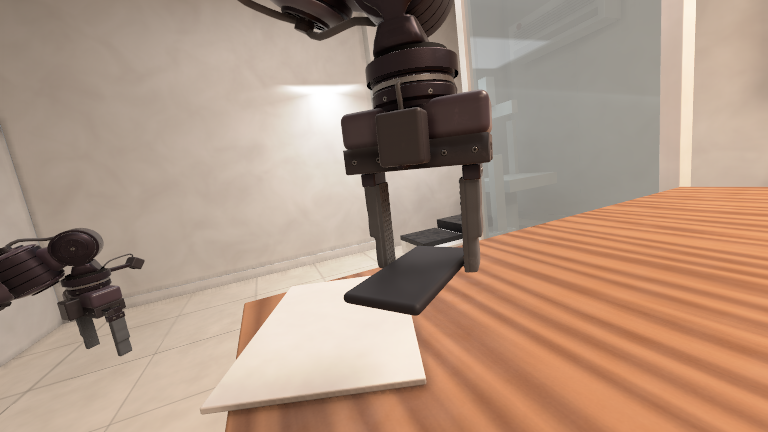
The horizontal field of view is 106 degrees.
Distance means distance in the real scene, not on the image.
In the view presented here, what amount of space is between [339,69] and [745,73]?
3.417m

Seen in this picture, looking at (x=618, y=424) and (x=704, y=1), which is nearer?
(x=618, y=424)

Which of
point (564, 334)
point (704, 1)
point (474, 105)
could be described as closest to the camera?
point (474, 105)

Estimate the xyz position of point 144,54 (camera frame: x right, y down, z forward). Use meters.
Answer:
(-2.163, -1.459, 2.634)

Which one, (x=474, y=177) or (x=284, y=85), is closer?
(x=474, y=177)

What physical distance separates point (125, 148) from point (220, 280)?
1.483m

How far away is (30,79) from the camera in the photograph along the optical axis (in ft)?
7.781

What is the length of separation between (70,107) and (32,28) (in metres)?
0.625

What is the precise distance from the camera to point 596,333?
1.057ft

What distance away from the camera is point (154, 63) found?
2.667 m

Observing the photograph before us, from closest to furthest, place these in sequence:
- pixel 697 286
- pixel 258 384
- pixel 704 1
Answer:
pixel 258 384, pixel 697 286, pixel 704 1

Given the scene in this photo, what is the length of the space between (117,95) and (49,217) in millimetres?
1193

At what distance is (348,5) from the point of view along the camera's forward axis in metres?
0.230

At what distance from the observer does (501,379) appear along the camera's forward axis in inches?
10.82

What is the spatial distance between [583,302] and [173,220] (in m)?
3.367

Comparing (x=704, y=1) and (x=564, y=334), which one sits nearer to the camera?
(x=564, y=334)

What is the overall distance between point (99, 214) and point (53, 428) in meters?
1.928

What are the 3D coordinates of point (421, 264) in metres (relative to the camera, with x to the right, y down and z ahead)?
(0.031, 0.040, 0.240)

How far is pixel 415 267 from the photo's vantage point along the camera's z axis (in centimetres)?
23.5

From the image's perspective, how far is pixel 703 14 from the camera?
2267 millimetres

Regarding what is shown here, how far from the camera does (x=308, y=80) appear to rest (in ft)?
10.471

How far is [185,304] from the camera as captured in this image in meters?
2.640

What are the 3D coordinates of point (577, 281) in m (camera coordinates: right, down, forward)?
(0.298, 0.101, 0.450)
